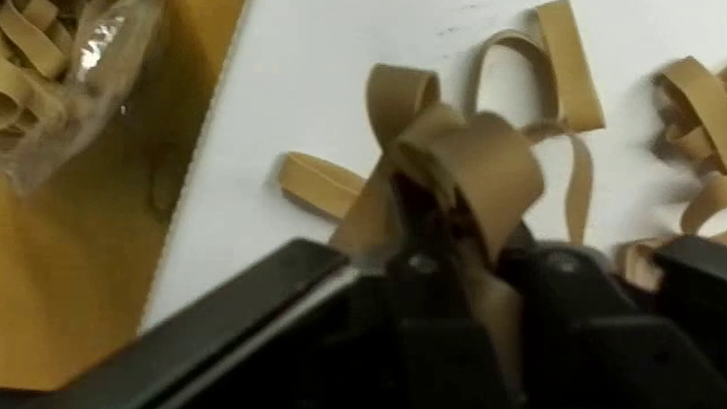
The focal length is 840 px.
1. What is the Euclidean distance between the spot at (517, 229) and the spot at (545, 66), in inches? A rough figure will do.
8 inches.
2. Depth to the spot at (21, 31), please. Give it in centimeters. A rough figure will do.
34 centimeters.
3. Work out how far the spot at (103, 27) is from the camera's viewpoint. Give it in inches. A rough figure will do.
10 inches.
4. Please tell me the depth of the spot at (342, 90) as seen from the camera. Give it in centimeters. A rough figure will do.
35 centimeters.
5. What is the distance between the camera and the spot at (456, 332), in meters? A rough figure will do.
0.11 meters.
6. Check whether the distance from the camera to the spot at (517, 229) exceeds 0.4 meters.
No.
